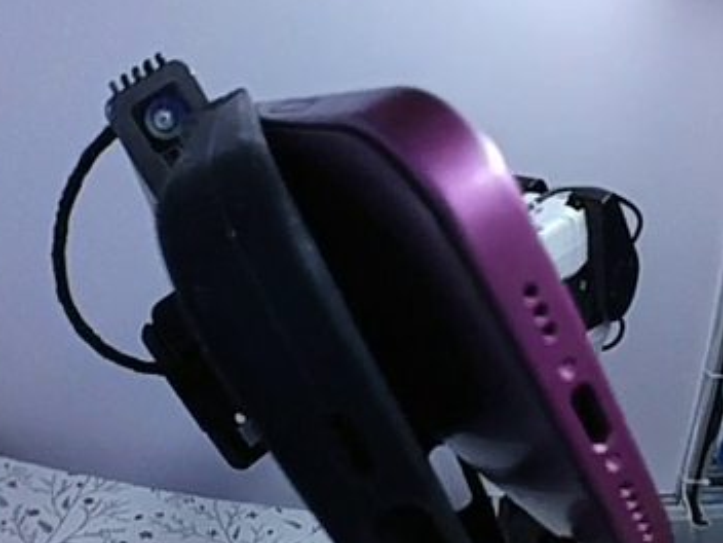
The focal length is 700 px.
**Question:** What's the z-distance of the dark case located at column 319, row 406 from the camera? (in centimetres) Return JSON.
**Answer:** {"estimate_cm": 6.0}

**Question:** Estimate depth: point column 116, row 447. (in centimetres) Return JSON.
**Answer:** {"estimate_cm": 92.0}

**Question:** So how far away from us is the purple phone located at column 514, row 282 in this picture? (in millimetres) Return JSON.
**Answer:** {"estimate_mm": 57}

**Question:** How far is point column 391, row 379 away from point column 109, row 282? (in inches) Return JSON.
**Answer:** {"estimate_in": 34.0}

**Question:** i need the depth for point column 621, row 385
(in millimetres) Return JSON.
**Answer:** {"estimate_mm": 841}

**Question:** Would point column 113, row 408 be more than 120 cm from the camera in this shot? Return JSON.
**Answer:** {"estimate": false}

